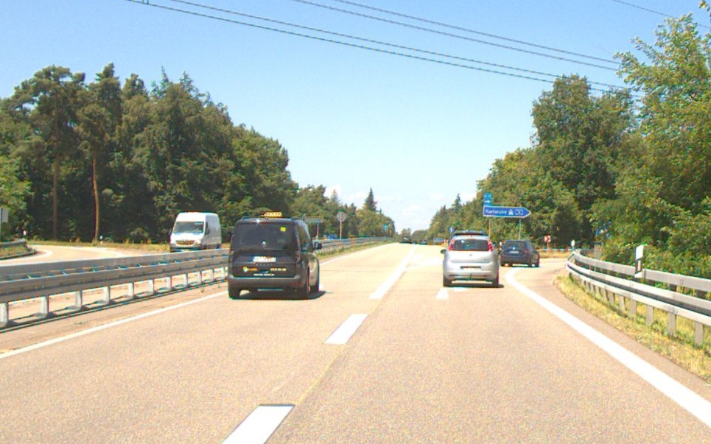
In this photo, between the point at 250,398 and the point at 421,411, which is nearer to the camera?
the point at 421,411

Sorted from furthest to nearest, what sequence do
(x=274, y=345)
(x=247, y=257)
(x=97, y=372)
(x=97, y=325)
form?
(x=247, y=257) > (x=97, y=325) > (x=274, y=345) > (x=97, y=372)

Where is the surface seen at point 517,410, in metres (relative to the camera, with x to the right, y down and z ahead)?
(1.41, 1.57, 10.31)

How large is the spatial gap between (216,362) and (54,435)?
512 cm

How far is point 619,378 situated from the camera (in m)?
12.6

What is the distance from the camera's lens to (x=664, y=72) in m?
32.9

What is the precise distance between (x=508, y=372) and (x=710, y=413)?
340 cm

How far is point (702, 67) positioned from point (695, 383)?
22226mm

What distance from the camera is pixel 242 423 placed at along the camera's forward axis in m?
9.69

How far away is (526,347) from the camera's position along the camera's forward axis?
1604cm

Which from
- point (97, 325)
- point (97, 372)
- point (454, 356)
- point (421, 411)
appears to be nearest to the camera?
point (421, 411)

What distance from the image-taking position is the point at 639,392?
11459 mm

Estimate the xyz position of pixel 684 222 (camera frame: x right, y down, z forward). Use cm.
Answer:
(878, 1, 3111)

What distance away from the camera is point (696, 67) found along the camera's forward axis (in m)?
32.5

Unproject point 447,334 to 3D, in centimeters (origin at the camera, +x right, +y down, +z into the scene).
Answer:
(139, 163, 1795)

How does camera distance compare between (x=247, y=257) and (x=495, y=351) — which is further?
(x=247, y=257)

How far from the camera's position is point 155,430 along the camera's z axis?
9403 mm

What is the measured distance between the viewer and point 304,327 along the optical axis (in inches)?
770

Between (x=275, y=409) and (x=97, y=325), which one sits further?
(x=97, y=325)

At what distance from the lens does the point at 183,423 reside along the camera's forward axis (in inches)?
385

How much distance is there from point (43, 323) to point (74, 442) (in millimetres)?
11364

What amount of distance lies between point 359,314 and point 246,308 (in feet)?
10.6

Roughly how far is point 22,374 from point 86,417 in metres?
3.50
